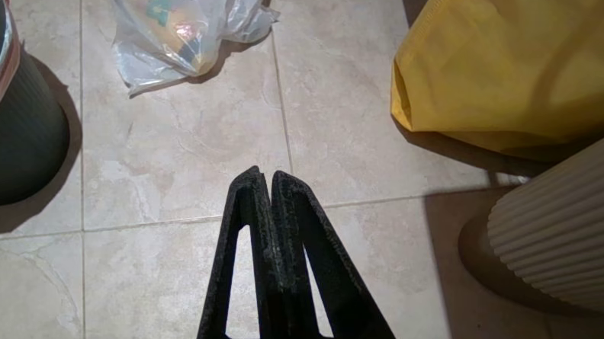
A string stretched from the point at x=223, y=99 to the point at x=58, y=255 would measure 33 cm.
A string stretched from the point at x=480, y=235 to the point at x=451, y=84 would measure 19 cm.
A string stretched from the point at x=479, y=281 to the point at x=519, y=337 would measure 8 cm.
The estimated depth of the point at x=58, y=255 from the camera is 64 cm.
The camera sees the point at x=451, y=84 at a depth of 64 cm.
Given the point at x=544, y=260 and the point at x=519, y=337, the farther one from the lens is the point at x=519, y=337.
